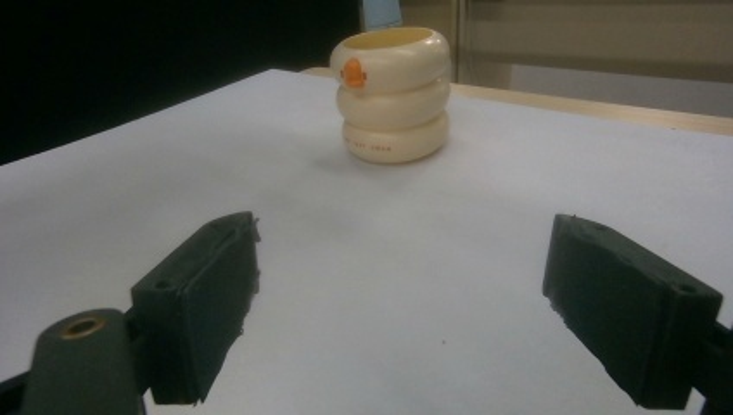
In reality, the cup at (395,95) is 3.7 inches wide.
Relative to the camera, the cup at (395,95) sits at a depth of 11.9 inches.
